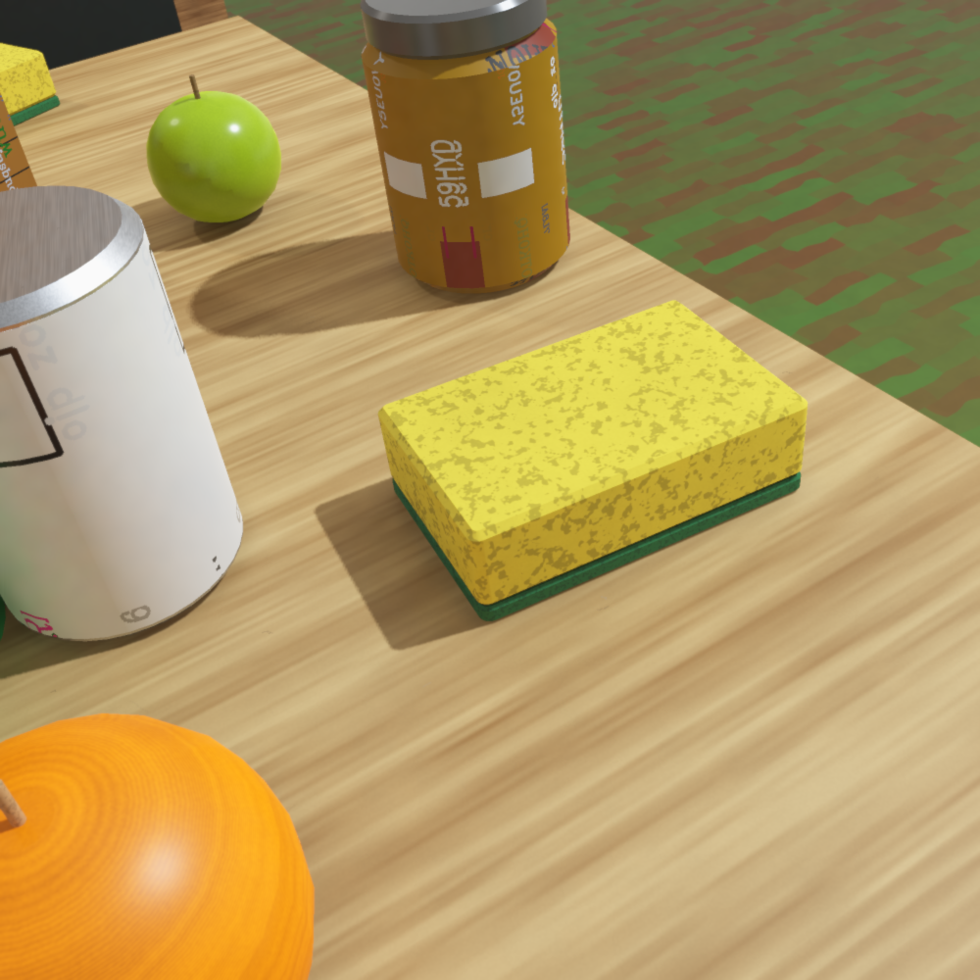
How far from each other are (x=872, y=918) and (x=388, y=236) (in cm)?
35.4

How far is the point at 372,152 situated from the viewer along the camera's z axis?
569mm

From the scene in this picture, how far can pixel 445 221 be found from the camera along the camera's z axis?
0.425 m

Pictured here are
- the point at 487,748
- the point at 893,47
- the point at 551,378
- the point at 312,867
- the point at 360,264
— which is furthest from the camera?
the point at 893,47

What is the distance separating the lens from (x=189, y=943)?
0.181 m

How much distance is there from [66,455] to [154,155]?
0.855 ft

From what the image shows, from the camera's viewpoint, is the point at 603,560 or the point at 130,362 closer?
the point at 130,362

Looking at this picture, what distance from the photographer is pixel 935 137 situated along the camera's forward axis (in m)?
2.526

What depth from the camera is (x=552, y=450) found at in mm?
314

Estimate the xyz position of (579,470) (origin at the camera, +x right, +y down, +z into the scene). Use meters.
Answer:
(0.025, -0.005, 0.306)

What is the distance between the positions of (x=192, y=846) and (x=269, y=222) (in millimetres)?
383

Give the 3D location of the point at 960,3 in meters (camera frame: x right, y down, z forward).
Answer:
(1.330, -1.374, 3.149)

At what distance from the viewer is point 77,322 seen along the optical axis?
0.863ft

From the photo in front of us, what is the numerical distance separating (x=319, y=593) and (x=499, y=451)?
0.068 m

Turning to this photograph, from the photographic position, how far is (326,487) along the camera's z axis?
0.366m

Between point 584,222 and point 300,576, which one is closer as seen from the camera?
point 300,576

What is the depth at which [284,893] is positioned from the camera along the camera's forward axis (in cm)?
20.0

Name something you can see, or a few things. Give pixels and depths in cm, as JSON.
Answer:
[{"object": "sponge", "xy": [590, 454], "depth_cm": 31.1}, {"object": "jar", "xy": [468, 138], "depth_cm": 40.2}]
